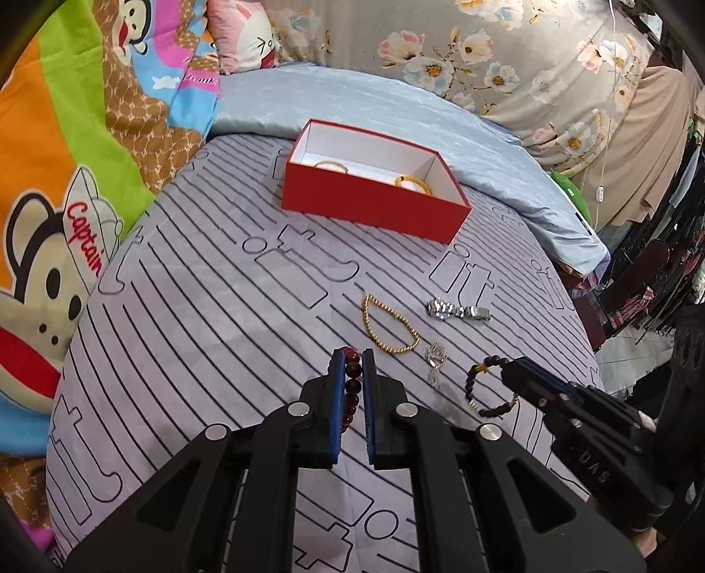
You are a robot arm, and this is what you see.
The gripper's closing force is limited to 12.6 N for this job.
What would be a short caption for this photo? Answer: Robot gripper sorting bracelets on a bed
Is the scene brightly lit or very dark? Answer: Brightly lit
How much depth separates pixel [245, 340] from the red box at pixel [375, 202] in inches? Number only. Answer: 3.9
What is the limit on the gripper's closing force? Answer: The closing force is limited to 12.6 N.
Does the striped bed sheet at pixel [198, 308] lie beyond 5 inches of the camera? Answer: yes
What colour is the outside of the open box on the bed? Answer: Red
